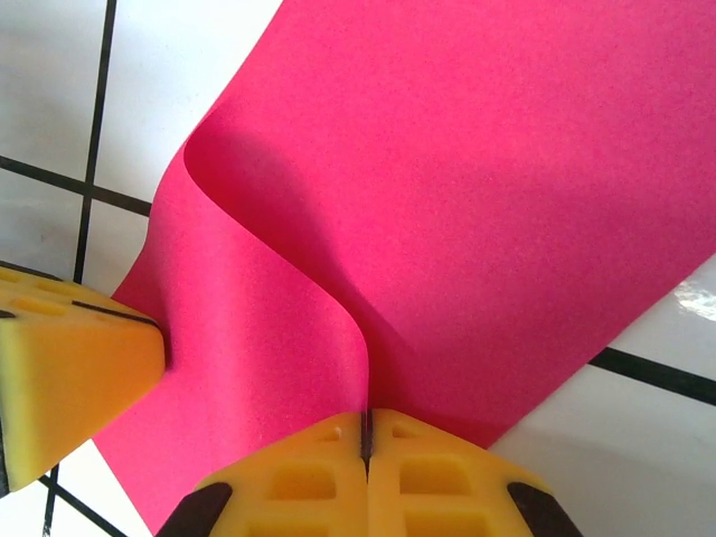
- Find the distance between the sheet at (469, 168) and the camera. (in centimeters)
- The sheet at (469, 168) sits about 8.2 cm away.
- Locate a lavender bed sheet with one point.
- I can't see the lavender bed sheet here.
